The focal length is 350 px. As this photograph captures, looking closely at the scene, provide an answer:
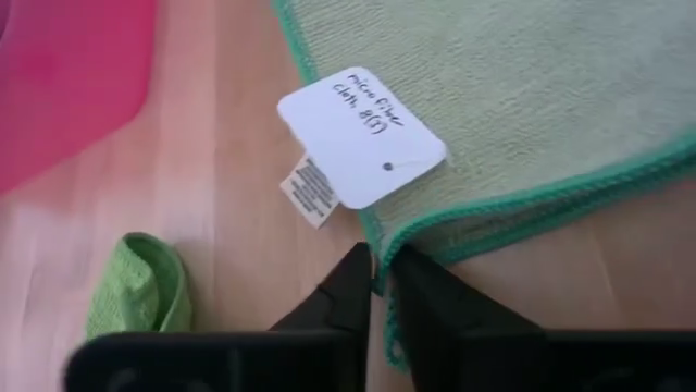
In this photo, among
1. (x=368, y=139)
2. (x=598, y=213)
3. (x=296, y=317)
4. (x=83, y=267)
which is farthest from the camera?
(x=83, y=267)

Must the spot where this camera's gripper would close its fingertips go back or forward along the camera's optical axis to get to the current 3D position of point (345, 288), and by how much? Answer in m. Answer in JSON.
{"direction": "back", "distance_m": 0.036}

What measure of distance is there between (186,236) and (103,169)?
0.294 feet

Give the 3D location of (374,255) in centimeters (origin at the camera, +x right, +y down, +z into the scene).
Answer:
(0.7, 1.7, 10.7)

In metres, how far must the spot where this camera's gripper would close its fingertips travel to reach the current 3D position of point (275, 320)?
0.04

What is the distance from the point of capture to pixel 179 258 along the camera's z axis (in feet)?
0.49

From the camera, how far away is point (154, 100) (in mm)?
184

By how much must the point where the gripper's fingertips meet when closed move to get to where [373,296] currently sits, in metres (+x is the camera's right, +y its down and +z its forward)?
(-0.003, 0.010, -0.006)

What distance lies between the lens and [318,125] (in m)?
0.11

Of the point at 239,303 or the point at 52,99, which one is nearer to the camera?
the point at 239,303

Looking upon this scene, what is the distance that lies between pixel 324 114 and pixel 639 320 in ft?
0.32

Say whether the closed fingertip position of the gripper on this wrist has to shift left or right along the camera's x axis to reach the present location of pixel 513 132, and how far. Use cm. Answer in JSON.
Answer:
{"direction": "right", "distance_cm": 3.5}

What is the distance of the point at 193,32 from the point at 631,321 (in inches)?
8.16

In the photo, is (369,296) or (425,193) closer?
(369,296)

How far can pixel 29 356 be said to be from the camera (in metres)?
0.20

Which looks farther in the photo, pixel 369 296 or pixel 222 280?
pixel 222 280

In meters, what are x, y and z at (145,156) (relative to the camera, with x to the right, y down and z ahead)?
(-0.105, -0.022, 0.178)

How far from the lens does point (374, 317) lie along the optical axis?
103 mm

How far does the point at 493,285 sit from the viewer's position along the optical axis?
92 mm

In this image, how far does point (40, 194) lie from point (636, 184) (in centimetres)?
31.6

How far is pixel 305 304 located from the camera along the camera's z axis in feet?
0.22

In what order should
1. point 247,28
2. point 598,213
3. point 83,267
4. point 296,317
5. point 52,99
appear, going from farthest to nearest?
point 52,99 > point 83,267 > point 247,28 > point 598,213 > point 296,317

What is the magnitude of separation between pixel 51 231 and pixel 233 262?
164 millimetres

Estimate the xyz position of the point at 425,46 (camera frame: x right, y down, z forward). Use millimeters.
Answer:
(24, -49, 113)

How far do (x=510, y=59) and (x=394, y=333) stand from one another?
8.6cm

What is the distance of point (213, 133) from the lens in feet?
0.51

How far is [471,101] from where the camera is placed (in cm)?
10.4
